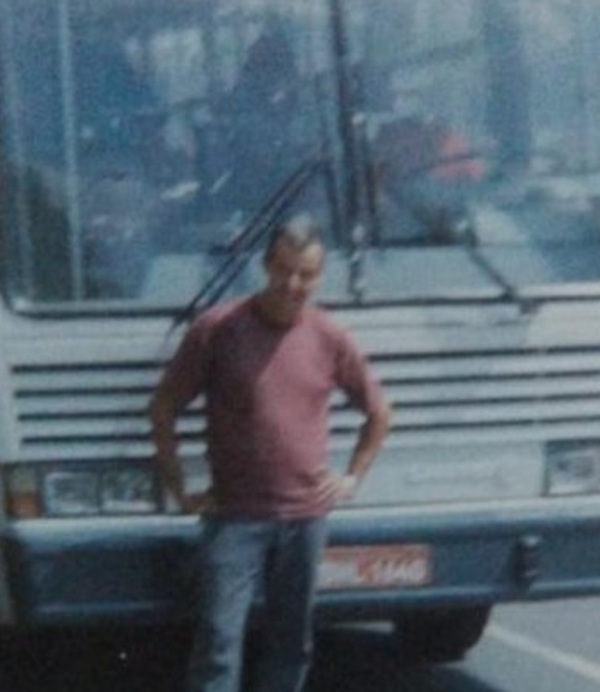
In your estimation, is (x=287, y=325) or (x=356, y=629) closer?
(x=287, y=325)

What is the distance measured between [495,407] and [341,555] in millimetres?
587

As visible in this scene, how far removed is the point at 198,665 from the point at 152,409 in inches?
27.2

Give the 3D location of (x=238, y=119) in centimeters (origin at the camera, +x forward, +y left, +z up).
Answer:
(682, 17, 62)

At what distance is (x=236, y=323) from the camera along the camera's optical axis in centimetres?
641

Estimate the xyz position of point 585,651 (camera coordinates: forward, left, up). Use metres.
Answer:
(8.89, -1.01, -1.09)

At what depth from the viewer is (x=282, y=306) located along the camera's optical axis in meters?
6.38

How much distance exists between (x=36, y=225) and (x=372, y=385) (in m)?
1.00

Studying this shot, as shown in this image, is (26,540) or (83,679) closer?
(26,540)

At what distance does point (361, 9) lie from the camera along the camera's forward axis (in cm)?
691

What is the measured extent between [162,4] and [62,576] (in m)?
1.57

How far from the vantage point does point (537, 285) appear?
6.86 m

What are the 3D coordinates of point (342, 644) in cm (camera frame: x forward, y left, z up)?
(884, -15, -106)

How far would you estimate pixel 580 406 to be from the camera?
6921 millimetres

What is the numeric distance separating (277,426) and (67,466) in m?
0.61

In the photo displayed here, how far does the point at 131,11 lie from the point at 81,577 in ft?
5.03

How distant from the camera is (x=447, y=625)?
840 centimetres

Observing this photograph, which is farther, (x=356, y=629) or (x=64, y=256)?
(x=356, y=629)

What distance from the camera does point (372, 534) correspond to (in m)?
6.86

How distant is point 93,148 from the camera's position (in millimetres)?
6734

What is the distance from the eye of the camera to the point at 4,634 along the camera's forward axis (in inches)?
333
